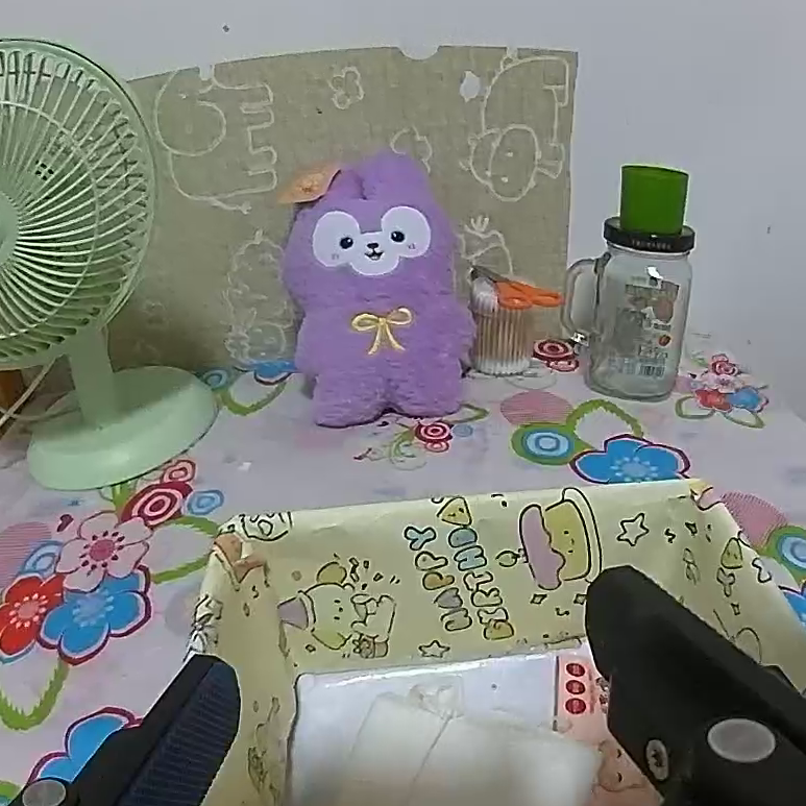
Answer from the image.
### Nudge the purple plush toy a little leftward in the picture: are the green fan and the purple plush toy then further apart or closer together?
closer together

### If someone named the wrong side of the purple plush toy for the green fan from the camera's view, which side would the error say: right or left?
right

